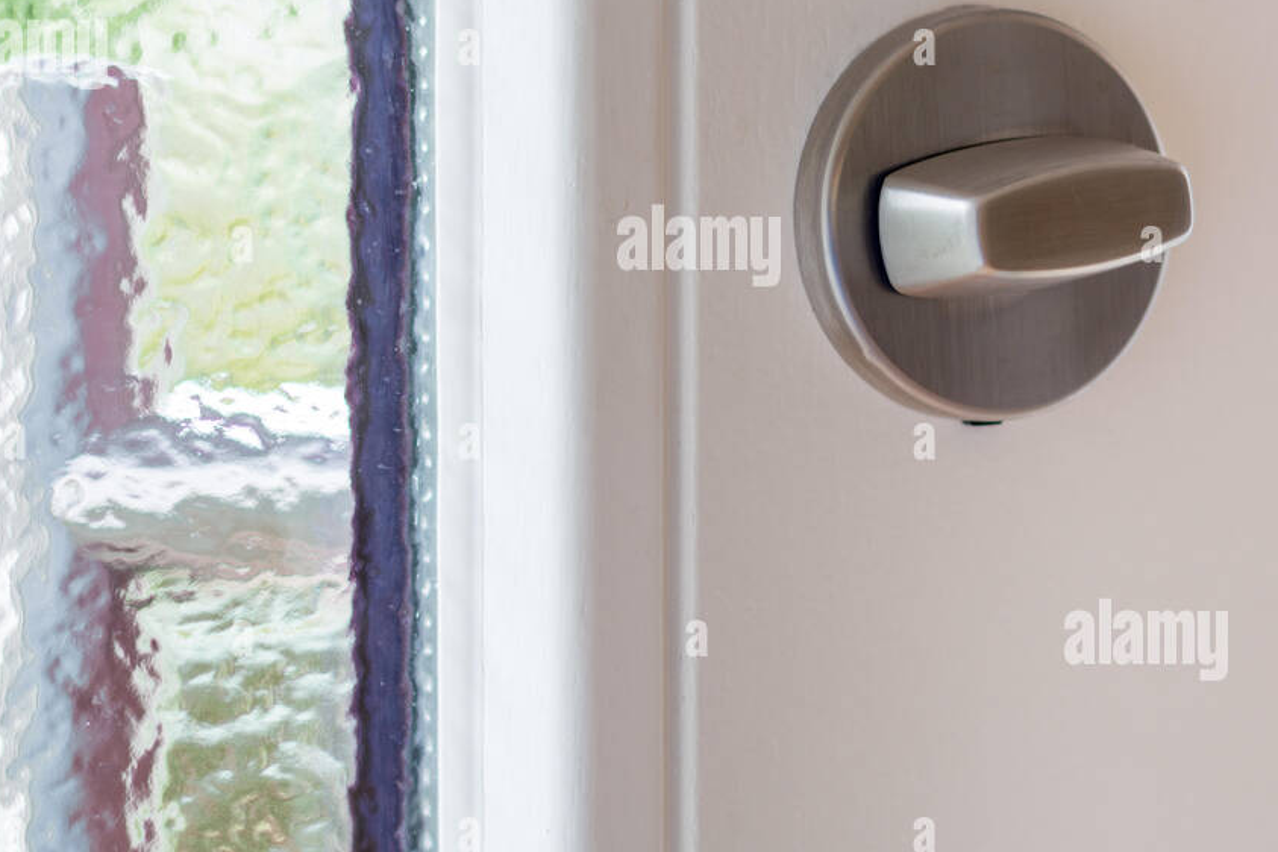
* **the metal thumb turn lock distance from lens:** 25.5 centimetres
* **the metal thumb turn lock width across:** 5.2 centimetres
